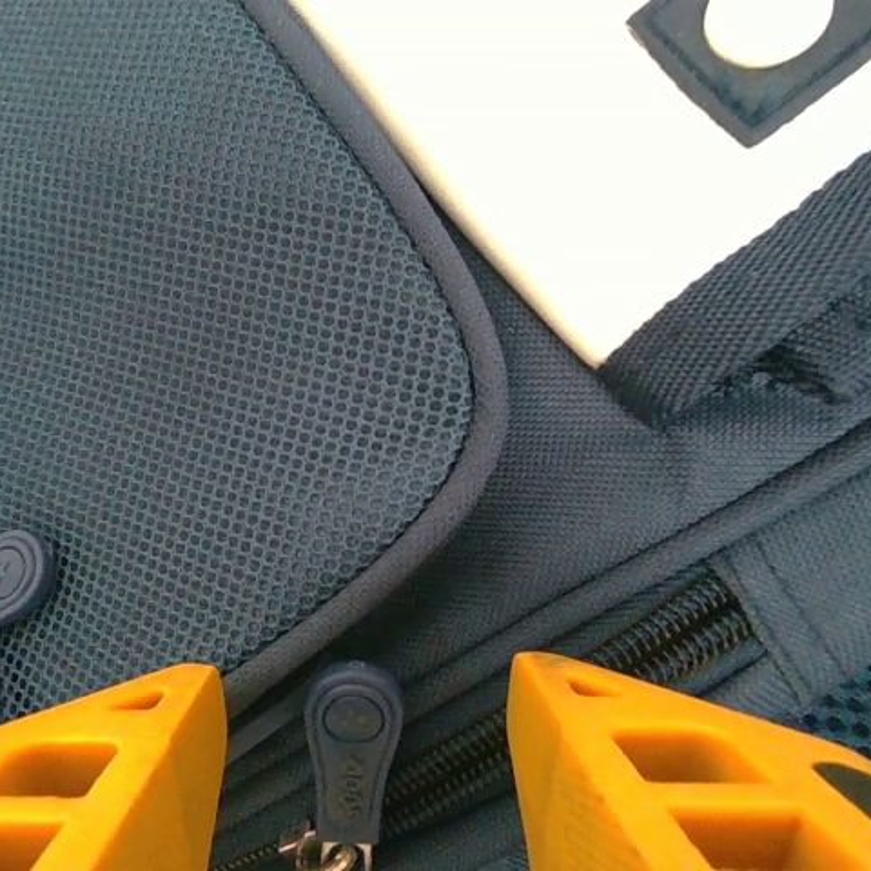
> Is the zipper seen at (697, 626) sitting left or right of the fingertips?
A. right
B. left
A
